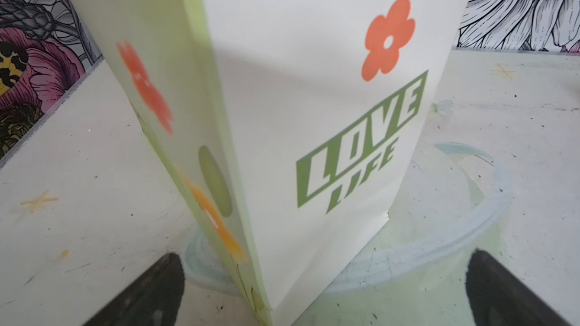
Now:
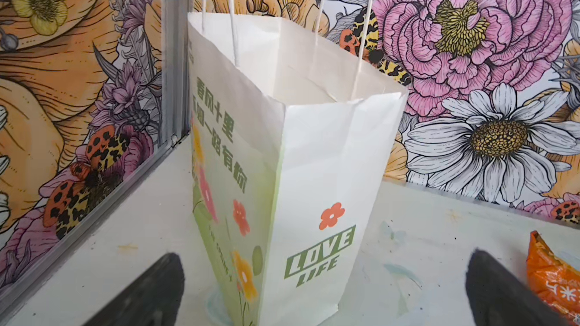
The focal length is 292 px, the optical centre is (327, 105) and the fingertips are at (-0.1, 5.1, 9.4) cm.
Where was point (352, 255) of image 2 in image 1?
[416, 134]
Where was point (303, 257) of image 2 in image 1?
[333, 154]
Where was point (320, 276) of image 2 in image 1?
[367, 182]
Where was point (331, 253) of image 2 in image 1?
[386, 135]
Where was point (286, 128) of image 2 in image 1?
out of view
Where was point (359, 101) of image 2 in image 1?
out of view
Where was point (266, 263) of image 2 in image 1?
[237, 186]
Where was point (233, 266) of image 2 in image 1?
[193, 198]
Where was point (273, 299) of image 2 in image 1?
[286, 245]
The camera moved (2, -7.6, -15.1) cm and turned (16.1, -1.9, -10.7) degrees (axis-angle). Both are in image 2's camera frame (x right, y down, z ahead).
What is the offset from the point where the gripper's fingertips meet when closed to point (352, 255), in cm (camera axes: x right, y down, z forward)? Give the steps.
In image 1: (416, 134)
Lens distortion: small
Without the rotation = (416, 134) rotated by (-16.1, 1.9, 10.7) degrees = (419, 241)
Shift in x = 419 - 352 = 67 px
Pixels from centre = 419 - 327 = 92 px
Depth = (focal length * move right - pixels from centre * move ahead) / shift = (292 * 2 - 92 * (-15.1)) / 67 = (584 - (-1389.2)) / 67 = 1973.2 / 67 = 29.5 cm
Right of the camera: about 2.6 cm
Down from the camera: about 14.2 cm
Offset = (right, down, depth) - fingertips = (2.6, 14.2, 29.5) - (-0.1, 5.1, 9.4) = (2.7, 9.1, 20.1) cm
If I closed now, would that point be between the fingertips? no
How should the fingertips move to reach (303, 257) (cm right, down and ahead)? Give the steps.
In image 1: (333, 154)
Lens distortion: small
Without the rotation = (333, 154) rotated by (-16.1, 1.9, 10.7) degrees = (325, 246)
Shift in x = 325 - 303 = 22 px
Pixels from centre = 325 - 327 = -2 px
Depth = (focal length * move right - pixels from centre * move ahead) / shift = (292 * 2 - (-2) * (-15.1)) / 22 = (584 - 30.2) / 22 = 553.8 / 22 = 25.2 cm
Right of the camera: about -2.1 cm
Down from the camera: about 12.3 cm
Offset = (right, down, depth) - fingertips = (-2.1, 12.3, 25.2) - (-0.1, 5.1, 9.4) = (-2.0, 7.2, 15.8) cm
If I closed now, would that point be between the fingertips? no
